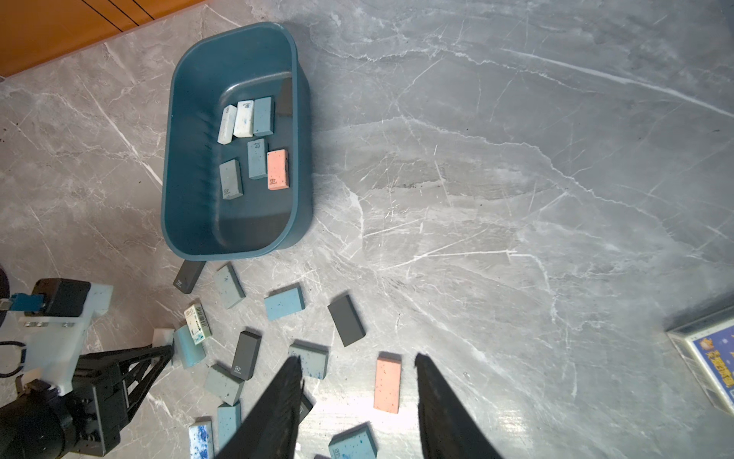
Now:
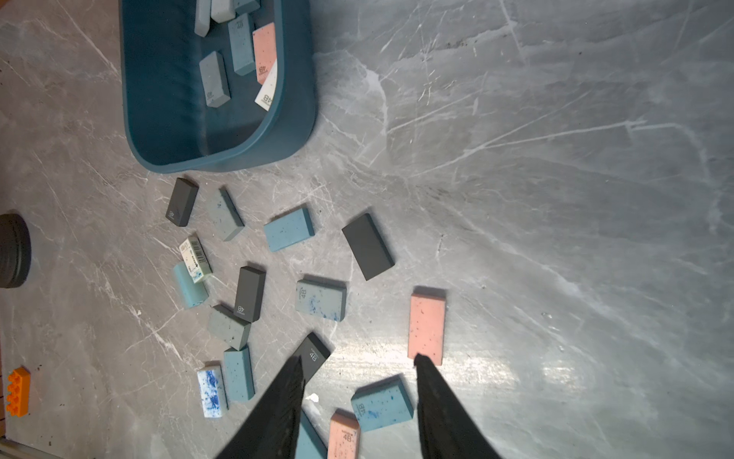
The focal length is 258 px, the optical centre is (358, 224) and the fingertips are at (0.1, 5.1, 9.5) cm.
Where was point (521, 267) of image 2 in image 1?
[450, 340]
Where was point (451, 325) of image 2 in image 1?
[405, 382]
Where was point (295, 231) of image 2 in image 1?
[290, 305]
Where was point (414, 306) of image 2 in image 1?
[379, 367]
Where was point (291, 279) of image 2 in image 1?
[283, 343]
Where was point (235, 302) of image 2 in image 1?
[232, 362]
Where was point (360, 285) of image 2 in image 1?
[339, 350]
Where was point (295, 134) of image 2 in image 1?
[297, 236]
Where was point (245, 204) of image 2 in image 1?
[247, 279]
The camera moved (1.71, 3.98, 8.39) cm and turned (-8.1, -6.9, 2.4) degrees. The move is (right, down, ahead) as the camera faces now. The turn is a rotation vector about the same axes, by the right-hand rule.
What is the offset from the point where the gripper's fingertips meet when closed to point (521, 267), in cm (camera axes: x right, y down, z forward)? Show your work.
In image 1: (450, 340)
Lens distortion: small
Without the rotation = (450, 340) rotated by (8.1, 6.9, -2.4) degrees = (485, 299)
Shift in x = 485 - 521 = -36 px
Pixels from centre = 485 - 358 = 127 px
Depth = (focal length * move right - pixels from centre * move ahead) / shift = (258 * 1.71 - 127 * 8.39) / (-36) = (441.18 - 1065.53) / (-36) = -624.35 / (-36) = 17.3 cm
Right of the camera = (x - centre x) * depth / focal length = (521 - 358) * 17.3 / 258 = 10.9 cm
Down from the camera = (y - centre y) * depth / focal length = (267 - 224) * 17.3 / 258 = 2.9 cm
Offset = (right, down, depth) - fingertips = (10.9, 2.9, 17.3) - (0.1, 5.1, 9.5) = (10.8, -2.2, 7.8) cm
Would closing now pinch that exact spot? no
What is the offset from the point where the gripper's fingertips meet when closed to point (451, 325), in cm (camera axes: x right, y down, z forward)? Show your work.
In image 1: (405, 382)
Lens distortion: small
Without the rotation = (405, 382) rotated by (8.1, 6.9, -2.4) degrees = (439, 337)
Shift in x = 439 - 451 = -12 px
Pixels from centre = 439 - 358 = 81 px
Depth = (focal length * move right - pixels from centre * move ahead) / shift = (258 * 1.71 - 81 * 8.39) / (-12) = (441.18 - 679.59) / (-12) = -238.41 / (-12) = 19.9 cm
Right of the camera ~ 7.2 cm
Down from the camera ~ 7.3 cm
Offset = (right, down, depth) - fingertips = (7.2, 7.3, 19.9) - (0.1, 5.1, 9.5) = (7.1, 2.2, 10.4) cm
Would closing now pinch that exact spot? no
